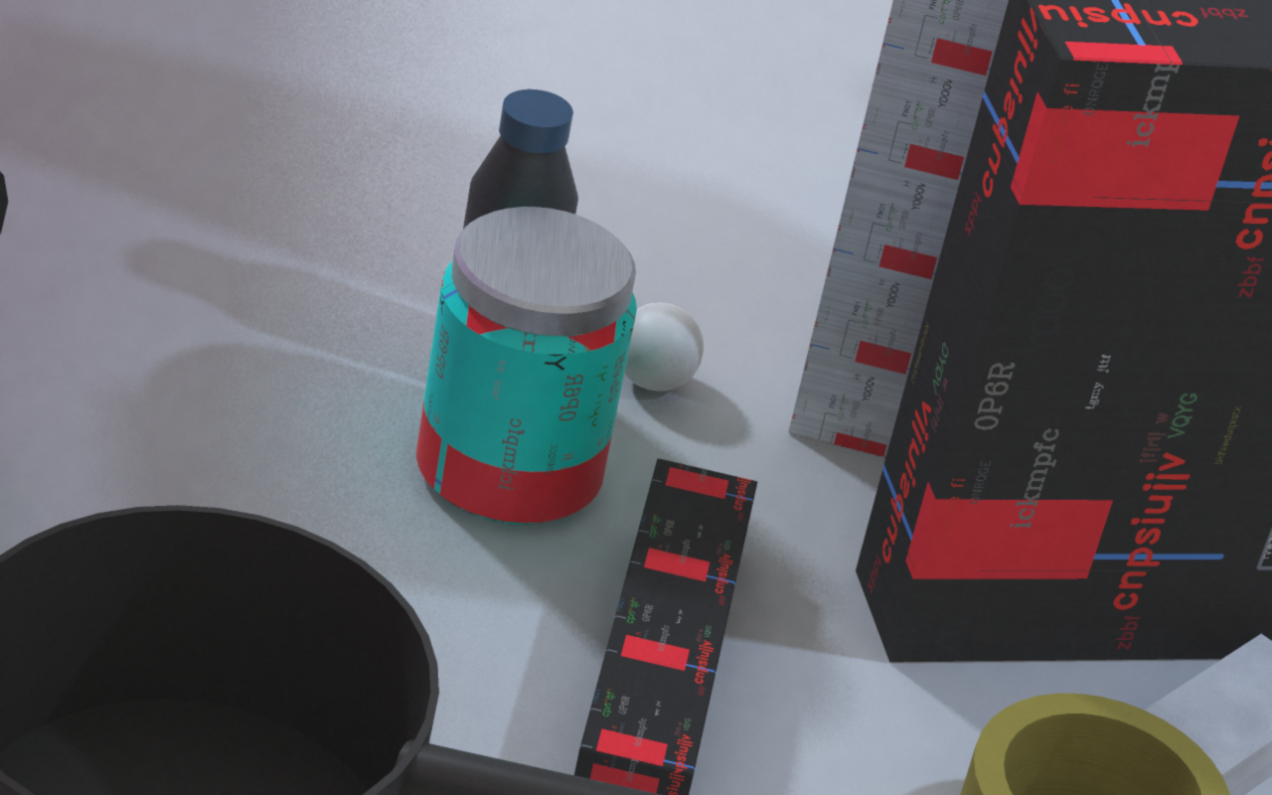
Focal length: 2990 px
How much distance separates the camera from the box at pixel 668,631?
Options: 17.9 centimeters | 33.4 centimeters | 116.2 centimeters | 62.3 centimeters
116.2 centimeters
How much distance separates the camera from the jar at pixel 527,365?
Options: 350.1 centimeters | 205.1 centimeters | 120.2 centimeters
120.2 centimeters
How much distance separates the camera from the ball at pixel 664,347?
Options: 69.3 centimeters | 36.2 centimeters | 18.9 centimeters | 132.4 centimeters
132.4 centimeters
How much distance separates the camera from the point at 189,178?
Options: 572.7 centimeters | 142.7 centimeters | 360.4 centimeters | 226.8 centimeters
142.7 centimeters
